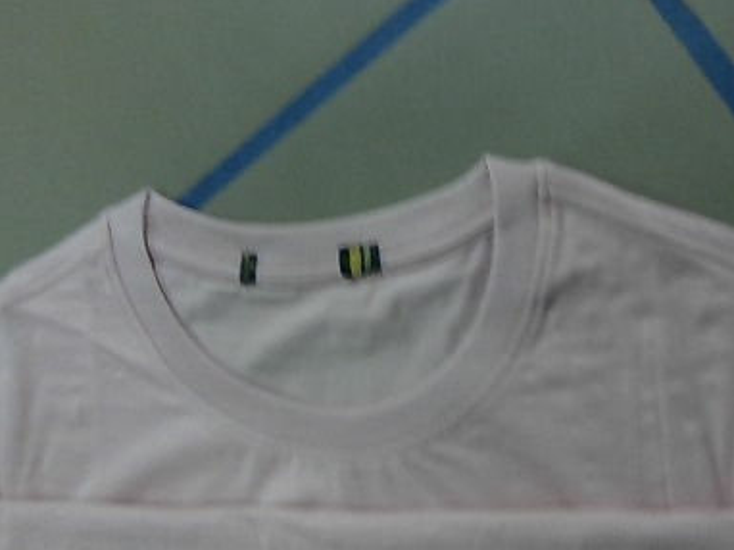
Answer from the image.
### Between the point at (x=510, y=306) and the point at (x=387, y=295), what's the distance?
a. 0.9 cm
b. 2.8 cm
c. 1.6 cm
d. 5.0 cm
d

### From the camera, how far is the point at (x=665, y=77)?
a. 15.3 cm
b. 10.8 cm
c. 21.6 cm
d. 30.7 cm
d

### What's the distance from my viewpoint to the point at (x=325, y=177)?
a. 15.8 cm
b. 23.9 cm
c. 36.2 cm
c

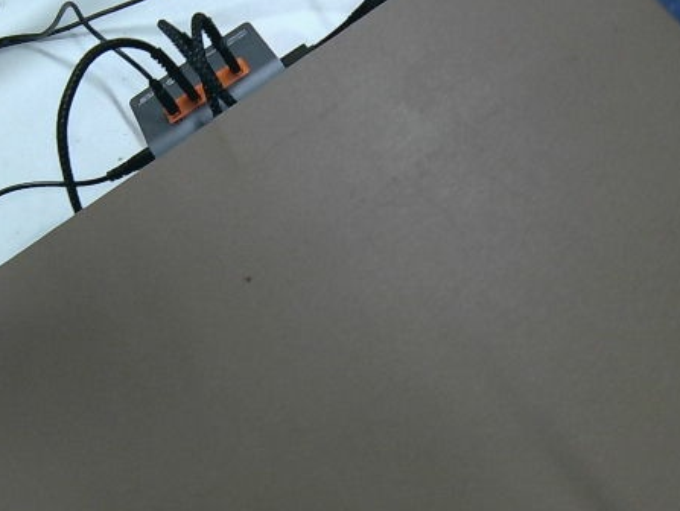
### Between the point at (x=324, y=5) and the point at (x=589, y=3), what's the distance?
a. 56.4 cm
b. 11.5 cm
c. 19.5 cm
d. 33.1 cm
c

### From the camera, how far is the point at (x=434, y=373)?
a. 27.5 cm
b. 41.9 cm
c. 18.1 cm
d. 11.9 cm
a

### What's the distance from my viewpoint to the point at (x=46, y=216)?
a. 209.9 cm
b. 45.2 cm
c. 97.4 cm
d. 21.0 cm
b

